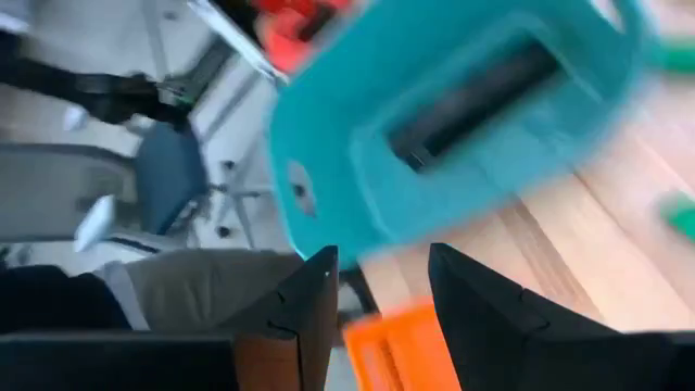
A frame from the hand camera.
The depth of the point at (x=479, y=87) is 29.1 cm.
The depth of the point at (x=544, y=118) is 30.0 cm.
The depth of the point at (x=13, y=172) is 128.4 cm.
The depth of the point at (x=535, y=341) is 5.5 cm.
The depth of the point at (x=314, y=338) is 6.9 cm.
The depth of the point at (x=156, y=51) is 294.0 cm.
